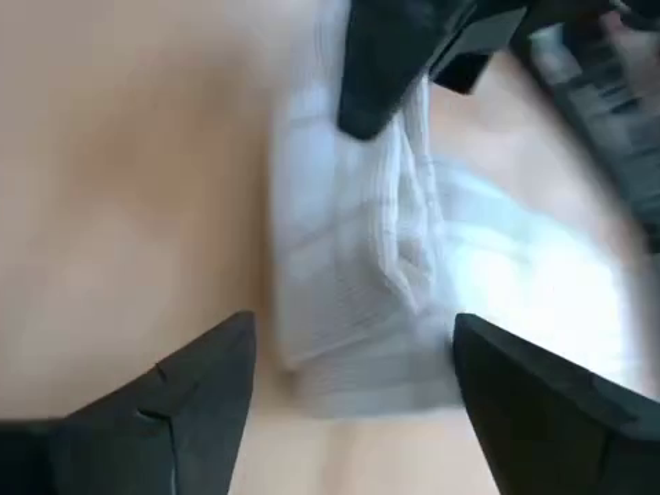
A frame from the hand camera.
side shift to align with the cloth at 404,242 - right by 1.3 centimeters
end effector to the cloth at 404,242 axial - 1.3 centimeters
